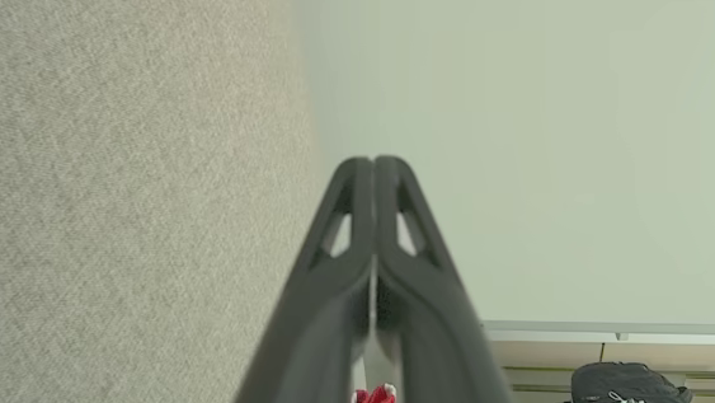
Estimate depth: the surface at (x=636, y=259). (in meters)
About 0.830 m
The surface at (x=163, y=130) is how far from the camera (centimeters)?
About 23.2 cm
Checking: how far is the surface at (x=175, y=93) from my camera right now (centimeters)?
About 23.8 cm
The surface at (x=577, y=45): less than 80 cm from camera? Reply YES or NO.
YES
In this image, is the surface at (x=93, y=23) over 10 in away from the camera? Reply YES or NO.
NO
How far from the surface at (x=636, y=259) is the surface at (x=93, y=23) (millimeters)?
About 792 mm
